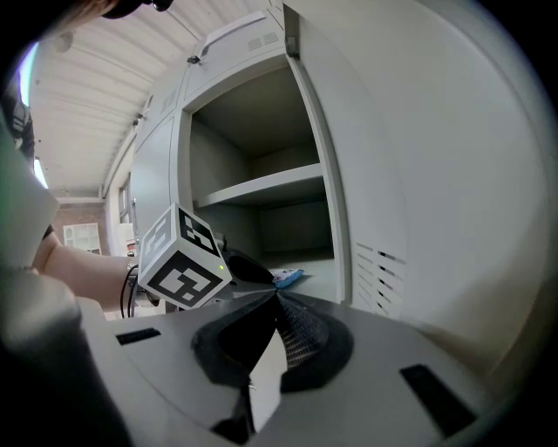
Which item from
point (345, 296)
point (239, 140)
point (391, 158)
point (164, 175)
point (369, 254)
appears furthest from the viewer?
point (239, 140)

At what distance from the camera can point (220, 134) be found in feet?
1.080

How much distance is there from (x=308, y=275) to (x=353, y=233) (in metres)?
0.201

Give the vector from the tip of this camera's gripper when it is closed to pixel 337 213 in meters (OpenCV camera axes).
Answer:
(0.069, -0.066, 0.025)

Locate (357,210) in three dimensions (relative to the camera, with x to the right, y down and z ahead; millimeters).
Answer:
(73, -14, 112)

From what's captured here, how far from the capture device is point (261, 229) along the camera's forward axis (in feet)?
1.893

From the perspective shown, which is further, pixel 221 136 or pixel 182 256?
pixel 221 136

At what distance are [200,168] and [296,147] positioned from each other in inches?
16.33

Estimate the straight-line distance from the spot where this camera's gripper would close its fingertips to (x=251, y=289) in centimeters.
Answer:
8.5

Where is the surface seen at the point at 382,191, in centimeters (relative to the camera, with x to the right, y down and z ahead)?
(6.5, -2.1, 6.9)

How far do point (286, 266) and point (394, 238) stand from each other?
334 millimetres

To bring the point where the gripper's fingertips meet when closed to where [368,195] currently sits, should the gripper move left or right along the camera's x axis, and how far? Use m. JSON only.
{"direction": "right", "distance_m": 0.075}

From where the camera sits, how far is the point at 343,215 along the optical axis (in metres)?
0.131

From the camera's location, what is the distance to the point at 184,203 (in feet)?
0.696

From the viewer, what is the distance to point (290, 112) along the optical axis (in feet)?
0.970

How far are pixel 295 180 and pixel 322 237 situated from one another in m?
0.388

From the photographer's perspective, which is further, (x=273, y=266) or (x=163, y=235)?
(x=273, y=266)

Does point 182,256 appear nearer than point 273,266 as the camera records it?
Yes

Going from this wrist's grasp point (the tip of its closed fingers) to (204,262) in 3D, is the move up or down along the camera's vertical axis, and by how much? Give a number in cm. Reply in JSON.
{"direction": "up", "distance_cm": 2.2}

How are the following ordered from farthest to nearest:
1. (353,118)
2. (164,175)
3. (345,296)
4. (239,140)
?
(239,140) → (164,175) → (345,296) → (353,118)

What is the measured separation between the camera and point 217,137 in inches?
12.57

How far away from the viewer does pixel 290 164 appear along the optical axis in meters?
0.533

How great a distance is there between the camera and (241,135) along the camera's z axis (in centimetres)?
37.0

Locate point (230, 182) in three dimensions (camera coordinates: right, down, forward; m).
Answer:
(-0.153, -0.135, 0.393)

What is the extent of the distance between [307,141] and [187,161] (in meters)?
0.467

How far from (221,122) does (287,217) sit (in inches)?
16.39

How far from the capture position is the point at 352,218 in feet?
0.403
